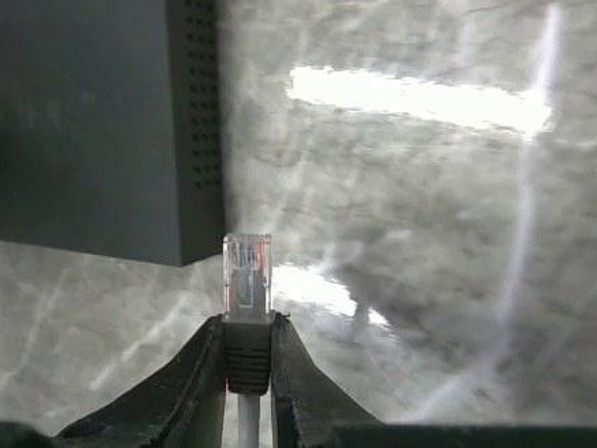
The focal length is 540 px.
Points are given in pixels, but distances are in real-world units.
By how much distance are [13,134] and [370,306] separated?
0.14 m

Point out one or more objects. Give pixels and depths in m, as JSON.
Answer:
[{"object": "switch", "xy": [52, 102], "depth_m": 0.185}, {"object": "plug", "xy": [245, 273], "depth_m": 0.139}]

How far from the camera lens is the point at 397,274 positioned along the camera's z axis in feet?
0.54

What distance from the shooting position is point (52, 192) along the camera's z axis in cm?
19.4

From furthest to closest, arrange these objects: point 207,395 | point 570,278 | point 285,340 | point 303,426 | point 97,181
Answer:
point 97,181, point 570,278, point 285,340, point 207,395, point 303,426

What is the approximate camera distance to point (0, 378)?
0.908 feet

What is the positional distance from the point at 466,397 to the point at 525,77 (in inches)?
3.54

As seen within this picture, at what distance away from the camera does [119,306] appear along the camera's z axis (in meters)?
0.22

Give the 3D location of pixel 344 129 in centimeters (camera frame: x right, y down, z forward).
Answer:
(1.3, -2.8, 16.4)

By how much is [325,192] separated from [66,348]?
15.5 cm

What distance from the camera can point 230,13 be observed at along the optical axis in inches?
6.93

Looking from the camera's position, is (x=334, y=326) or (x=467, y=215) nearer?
(x=467, y=215)

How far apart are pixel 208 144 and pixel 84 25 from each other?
5.4 centimetres

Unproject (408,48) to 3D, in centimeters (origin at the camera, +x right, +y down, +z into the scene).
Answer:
(3.0, -4.7, 15.2)

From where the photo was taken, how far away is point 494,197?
0.15 m

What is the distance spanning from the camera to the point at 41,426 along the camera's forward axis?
267 mm

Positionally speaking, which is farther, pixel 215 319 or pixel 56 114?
pixel 56 114

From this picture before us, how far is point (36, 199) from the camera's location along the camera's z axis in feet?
0.65
